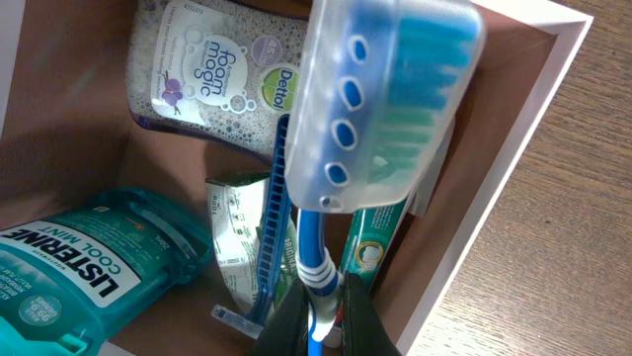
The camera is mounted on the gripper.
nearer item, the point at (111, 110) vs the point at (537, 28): the point at (537, 28)
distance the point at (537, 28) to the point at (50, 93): 203 mm
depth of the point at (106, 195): 202 mm
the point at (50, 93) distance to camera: 152 mm
